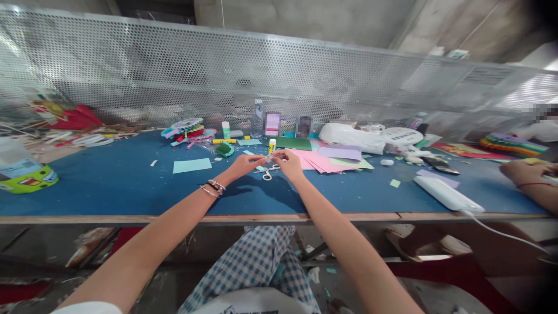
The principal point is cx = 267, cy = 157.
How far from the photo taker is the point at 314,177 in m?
0.442

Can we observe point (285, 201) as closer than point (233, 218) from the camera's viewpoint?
No

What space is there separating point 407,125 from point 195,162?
1.067m

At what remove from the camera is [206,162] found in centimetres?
47.4

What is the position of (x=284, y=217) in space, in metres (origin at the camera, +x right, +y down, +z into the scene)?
(0.037, 0.178, 0.305)

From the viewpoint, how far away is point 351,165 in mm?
518

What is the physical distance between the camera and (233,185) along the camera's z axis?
388 mm

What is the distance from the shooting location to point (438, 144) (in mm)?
860

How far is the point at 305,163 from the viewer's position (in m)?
0.515

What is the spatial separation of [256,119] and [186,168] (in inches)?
17.67

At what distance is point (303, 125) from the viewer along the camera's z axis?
73.7 centimetres

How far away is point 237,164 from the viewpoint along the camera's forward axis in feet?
1.126

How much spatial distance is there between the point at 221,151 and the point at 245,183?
8.59 inches

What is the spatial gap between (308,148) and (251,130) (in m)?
0.318

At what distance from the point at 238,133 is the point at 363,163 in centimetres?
57.9

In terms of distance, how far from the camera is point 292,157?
0.360 m

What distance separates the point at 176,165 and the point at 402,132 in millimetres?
1009

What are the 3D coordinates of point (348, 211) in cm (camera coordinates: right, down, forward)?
(19.9, 17.8, 33.6)

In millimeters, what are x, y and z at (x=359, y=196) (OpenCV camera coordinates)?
(258, 150, 383)
